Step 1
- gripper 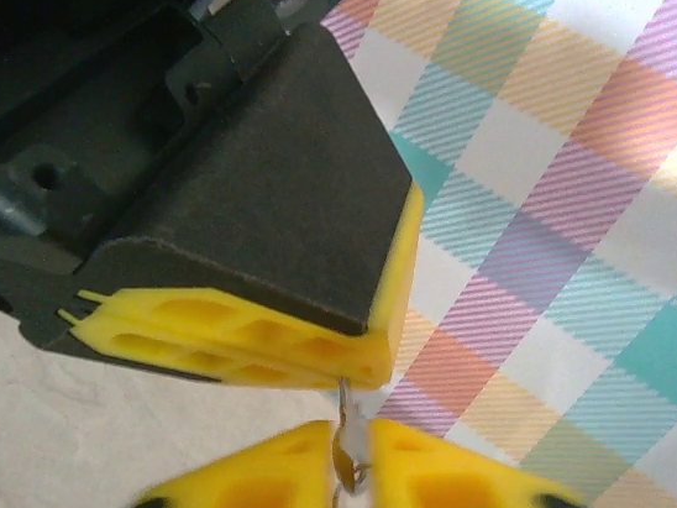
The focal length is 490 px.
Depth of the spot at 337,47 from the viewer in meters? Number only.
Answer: 0.09
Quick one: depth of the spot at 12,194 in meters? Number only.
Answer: 0.05
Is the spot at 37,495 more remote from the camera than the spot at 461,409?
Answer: nope
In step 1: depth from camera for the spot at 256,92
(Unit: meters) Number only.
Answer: 0.07
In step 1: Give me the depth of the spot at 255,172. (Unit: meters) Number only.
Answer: 0.07
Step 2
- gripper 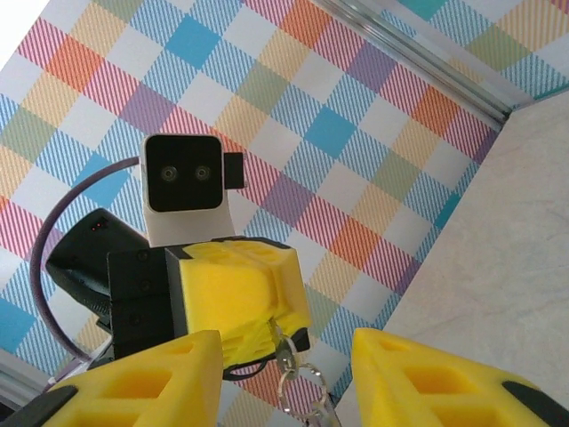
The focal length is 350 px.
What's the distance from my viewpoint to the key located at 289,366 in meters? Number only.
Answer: 0.12
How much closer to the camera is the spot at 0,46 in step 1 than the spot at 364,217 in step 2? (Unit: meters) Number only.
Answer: 0.71
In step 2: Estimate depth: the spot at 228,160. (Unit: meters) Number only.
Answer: 0.20
